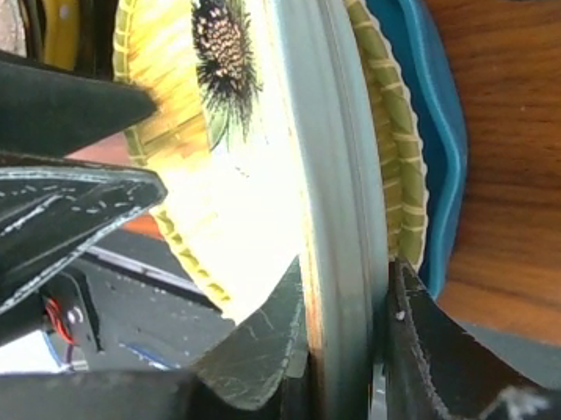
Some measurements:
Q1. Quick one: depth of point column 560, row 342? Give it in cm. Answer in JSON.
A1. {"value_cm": 20.2}

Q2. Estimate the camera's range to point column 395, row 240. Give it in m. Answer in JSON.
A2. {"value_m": 0.197}

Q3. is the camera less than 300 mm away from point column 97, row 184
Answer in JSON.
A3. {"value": true}

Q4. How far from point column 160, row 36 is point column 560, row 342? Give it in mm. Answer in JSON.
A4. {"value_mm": 203}

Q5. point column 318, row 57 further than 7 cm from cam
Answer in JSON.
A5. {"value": true}

